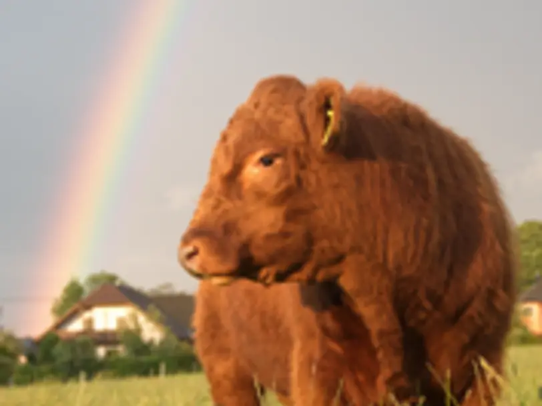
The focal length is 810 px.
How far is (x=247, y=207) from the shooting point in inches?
135

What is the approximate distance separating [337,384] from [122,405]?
9.92ft

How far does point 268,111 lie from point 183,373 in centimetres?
2337

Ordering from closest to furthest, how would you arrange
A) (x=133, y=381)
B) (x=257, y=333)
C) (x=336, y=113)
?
(x=336, y=113), (x=257, y=333), (x=133, y=381)

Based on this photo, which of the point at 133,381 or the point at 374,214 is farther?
the point at 133,381

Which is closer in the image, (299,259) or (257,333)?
(299,259)

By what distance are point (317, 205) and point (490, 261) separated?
0.87m

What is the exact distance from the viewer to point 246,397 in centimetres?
584

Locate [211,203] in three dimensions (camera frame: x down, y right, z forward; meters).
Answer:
(0.00, -0.25, 3.47)

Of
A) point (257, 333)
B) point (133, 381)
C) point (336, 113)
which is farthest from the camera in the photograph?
point (133, 381)

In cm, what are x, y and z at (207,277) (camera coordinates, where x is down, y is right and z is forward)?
(30, -26, 330)

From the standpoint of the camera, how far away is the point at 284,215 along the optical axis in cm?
342

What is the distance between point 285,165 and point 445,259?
84 centimetres

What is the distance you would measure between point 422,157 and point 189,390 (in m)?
6.26

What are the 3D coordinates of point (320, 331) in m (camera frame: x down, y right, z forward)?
(0.58, 0.23, 3.70)

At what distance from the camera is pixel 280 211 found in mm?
3424

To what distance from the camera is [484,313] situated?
3.65 m

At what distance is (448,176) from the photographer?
384cm

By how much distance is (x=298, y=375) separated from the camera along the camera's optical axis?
12.4 feet

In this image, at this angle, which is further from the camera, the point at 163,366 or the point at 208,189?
the point at 163,366

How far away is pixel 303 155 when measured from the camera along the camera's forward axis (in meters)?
3.50

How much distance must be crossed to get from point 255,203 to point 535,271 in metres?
65.5

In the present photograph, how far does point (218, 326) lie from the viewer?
19.1ft
